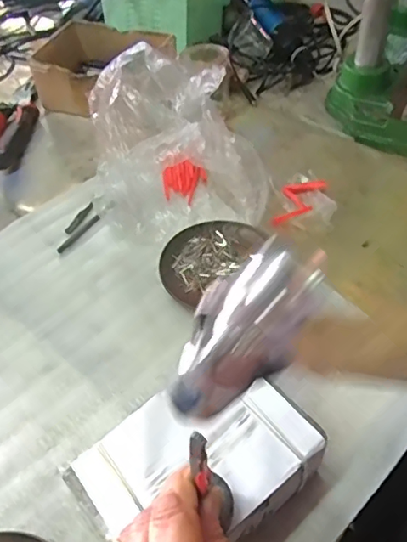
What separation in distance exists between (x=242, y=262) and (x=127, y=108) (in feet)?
0.65

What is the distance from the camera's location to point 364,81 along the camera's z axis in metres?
0.69

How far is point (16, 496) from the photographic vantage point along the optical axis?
0.38 metres

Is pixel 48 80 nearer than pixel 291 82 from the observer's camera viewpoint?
Yes

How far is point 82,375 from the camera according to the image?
1.458 feet

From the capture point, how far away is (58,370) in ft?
1.47

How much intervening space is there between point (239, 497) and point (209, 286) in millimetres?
220

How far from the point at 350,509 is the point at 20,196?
47.0 centimetres

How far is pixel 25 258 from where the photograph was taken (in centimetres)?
53.8

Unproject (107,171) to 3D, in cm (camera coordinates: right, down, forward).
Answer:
(-9.7, -10.1, 54.6)

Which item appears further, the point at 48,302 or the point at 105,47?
the point at 105,47

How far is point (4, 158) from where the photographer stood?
2.060 feet

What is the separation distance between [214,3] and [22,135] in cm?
35.3

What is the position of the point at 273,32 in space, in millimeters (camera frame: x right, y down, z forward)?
(102, -347, 798)

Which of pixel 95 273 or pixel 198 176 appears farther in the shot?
pixel 198 176

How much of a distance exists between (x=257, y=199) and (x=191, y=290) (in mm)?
126

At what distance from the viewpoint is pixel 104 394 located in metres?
0.43

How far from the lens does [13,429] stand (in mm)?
415

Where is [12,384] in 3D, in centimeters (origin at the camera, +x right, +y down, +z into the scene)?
(-16.1, 9.5, 44.3)

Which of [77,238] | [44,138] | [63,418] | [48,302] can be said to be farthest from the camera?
[44,138]

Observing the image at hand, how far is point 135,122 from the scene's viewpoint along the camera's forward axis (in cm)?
54.9

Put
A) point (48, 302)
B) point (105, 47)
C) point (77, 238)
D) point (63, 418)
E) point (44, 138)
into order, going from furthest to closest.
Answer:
point (105, 47), point (44, 138), point (77, 238), point (48, 302), point (63, 418)

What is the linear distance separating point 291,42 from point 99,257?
0.47 m
